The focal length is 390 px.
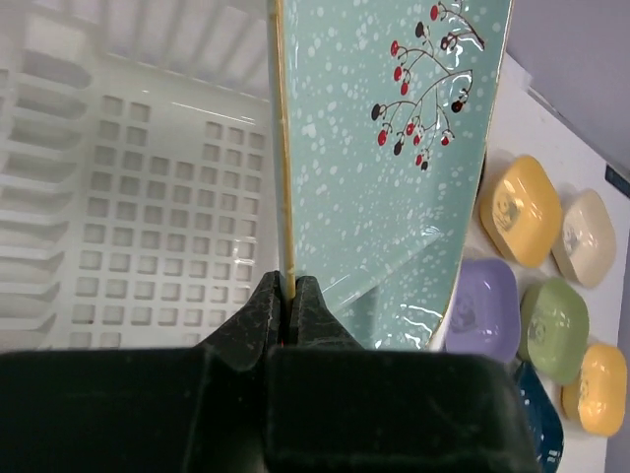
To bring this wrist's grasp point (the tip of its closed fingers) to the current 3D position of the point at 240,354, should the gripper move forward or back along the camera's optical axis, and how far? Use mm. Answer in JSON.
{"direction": "back", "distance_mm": 76}

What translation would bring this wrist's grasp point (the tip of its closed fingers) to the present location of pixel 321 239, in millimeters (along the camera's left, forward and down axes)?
(-11, 9, -17)

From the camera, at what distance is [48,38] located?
28.0 centimetres

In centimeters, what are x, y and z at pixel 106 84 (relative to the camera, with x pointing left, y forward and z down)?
(16.3, 31.1, -12.7)

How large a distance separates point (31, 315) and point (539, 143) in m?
0.712

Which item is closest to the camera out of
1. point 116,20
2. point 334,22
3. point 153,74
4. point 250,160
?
point 334,22

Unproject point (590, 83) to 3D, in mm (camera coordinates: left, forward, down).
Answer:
(-455, 615, -252)

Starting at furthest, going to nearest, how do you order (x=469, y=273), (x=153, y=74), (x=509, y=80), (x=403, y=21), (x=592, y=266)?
(x=592, y=266) > (x=509, y=80) > (x=469, y=273) > (x=153, y=74) > (x=403, y=21)

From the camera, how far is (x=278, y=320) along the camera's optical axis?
104mm

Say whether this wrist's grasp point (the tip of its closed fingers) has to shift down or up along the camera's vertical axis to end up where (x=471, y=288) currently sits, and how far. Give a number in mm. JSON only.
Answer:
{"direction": "down", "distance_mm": 49}

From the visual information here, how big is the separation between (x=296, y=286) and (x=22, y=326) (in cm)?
27.4

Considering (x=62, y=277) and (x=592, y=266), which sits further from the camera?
(x=592, y=266)

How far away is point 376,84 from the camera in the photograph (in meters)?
0.159

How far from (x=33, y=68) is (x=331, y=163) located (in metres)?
0.272

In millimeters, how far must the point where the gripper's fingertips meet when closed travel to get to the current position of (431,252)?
100

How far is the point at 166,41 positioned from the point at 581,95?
0.667 m

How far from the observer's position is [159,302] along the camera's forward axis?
335 mm

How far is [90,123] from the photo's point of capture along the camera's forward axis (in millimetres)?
312

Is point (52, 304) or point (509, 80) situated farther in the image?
point (509, 80)

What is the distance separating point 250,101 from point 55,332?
259 millimetres

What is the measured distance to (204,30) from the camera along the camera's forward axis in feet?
1.073

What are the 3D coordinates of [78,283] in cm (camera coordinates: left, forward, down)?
(18.7, 31.3, 3.5)

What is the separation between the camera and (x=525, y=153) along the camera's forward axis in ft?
1.978

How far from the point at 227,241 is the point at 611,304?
2.402 feet

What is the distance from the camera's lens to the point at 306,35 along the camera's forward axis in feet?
0.430

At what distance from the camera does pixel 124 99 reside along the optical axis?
32.0 cm

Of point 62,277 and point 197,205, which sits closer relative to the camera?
point 62,277
